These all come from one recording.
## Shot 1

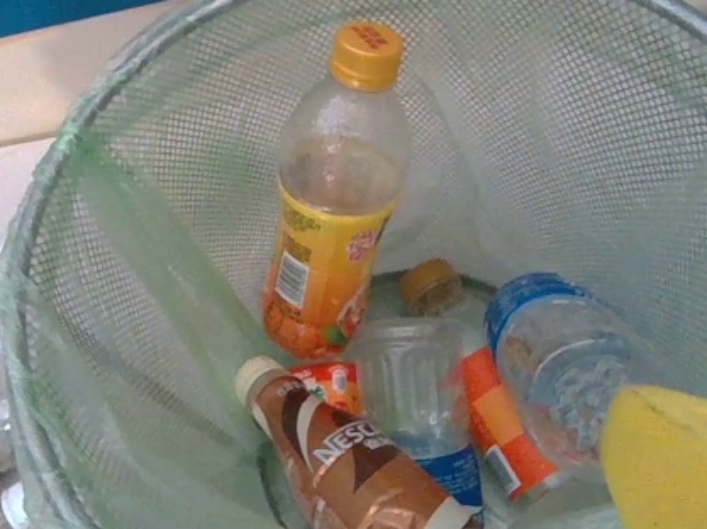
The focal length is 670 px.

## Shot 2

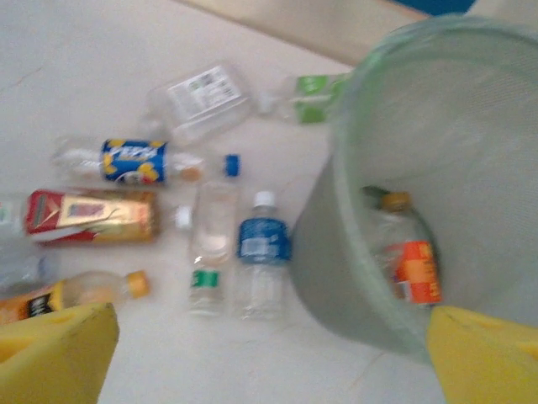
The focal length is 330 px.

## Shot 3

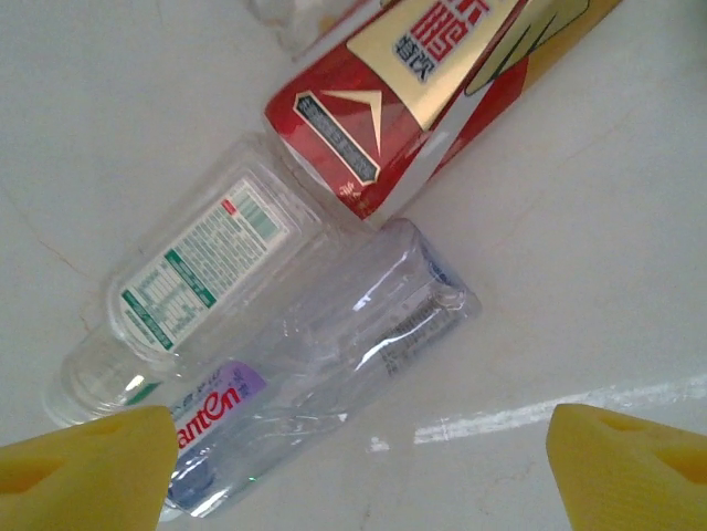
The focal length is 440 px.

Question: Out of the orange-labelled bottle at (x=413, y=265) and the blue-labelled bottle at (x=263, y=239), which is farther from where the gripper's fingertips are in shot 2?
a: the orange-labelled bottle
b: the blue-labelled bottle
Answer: a

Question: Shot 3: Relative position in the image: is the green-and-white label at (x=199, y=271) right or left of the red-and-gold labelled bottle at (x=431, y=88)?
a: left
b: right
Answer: a

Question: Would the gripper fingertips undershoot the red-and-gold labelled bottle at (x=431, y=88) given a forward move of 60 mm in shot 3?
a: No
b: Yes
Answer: b

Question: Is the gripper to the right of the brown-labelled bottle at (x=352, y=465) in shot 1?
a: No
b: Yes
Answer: a

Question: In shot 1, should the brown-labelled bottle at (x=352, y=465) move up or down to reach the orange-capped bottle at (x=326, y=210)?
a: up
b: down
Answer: a

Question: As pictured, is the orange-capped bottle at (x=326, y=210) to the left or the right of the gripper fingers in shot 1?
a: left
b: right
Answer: b

